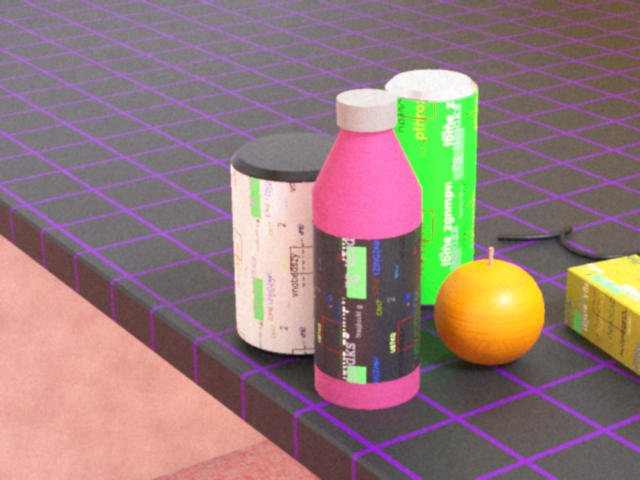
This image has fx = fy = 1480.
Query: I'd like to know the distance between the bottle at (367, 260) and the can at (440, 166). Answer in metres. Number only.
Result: 0.128
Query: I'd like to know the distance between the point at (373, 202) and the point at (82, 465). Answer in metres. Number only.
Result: 1.436
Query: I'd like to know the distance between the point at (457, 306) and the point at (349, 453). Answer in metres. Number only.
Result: 0.109
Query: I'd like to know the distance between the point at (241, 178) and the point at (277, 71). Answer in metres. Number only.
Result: 0.587
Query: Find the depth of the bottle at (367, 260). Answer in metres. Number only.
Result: 0.737
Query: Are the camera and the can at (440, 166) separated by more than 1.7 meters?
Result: nope
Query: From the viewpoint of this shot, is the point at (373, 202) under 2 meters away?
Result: yep
